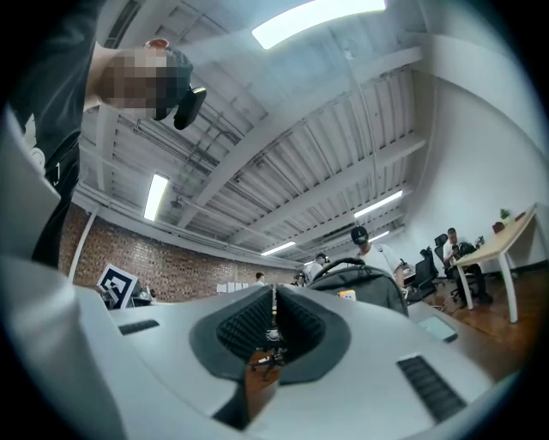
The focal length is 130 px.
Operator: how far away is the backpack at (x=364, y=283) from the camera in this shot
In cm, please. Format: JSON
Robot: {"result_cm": 25.3}
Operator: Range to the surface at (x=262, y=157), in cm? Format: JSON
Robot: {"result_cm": 188.7}
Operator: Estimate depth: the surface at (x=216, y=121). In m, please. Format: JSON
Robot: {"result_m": 1.340}
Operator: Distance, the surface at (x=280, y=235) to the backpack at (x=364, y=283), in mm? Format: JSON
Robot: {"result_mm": 4025}
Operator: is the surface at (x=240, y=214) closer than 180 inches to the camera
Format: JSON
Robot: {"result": true}
